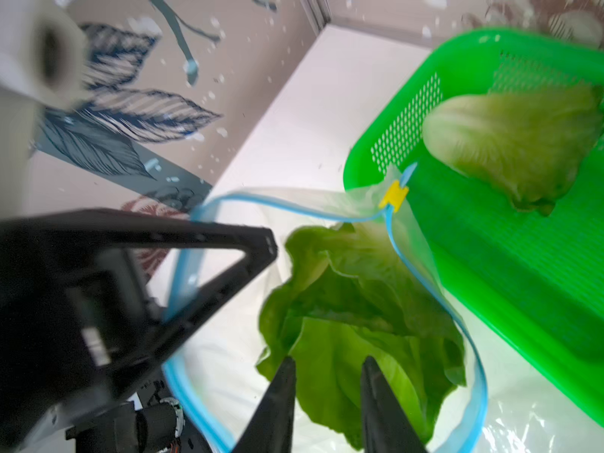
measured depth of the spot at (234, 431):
38.4 centimeters
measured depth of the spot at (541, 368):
19.0 centimeters
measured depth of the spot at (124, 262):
10.1 centimeters
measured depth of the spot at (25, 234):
8.3 centimeters
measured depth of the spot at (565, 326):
25.3 centimeters
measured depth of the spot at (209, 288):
11.7 centimeters
